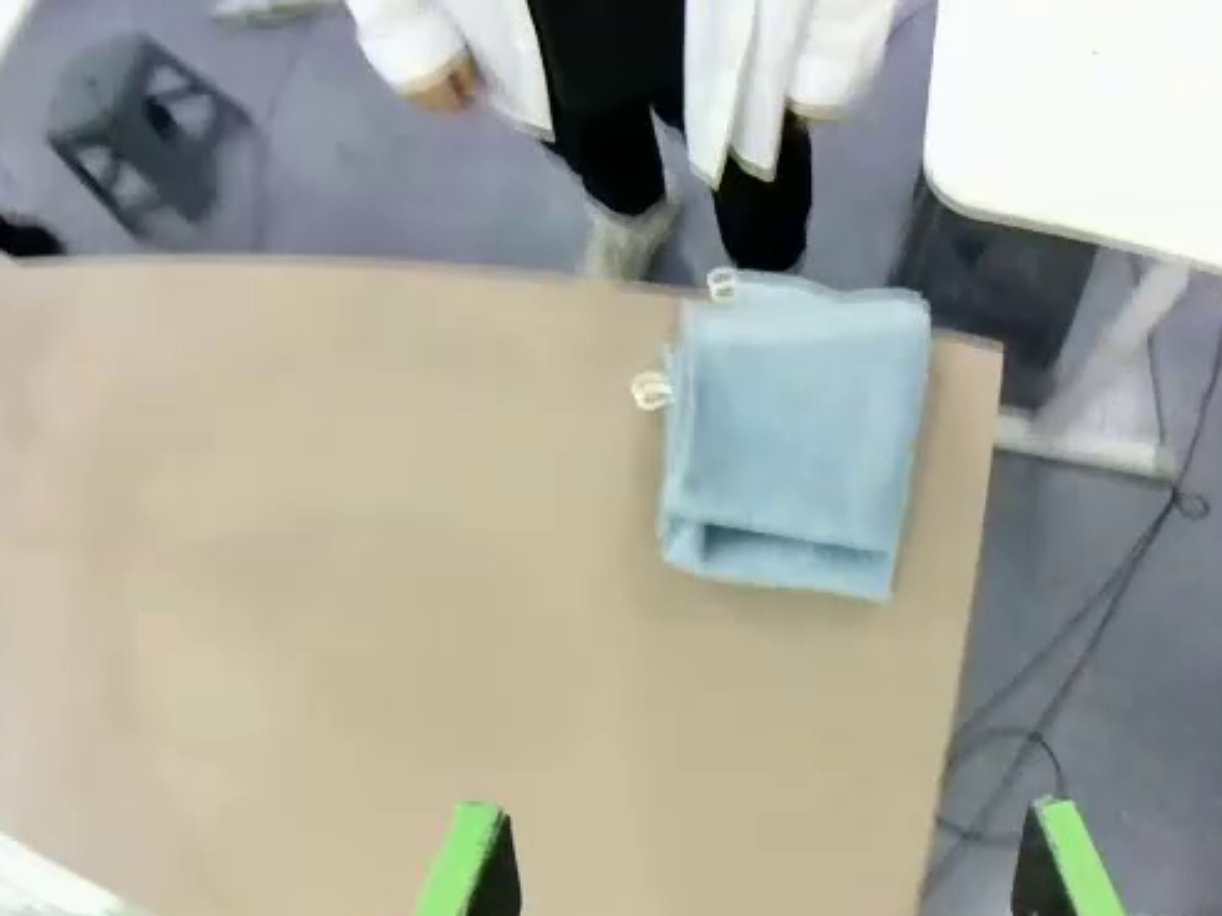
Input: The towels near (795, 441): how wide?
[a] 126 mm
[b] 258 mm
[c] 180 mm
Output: [c]
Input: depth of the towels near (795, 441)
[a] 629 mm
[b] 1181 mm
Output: [a]
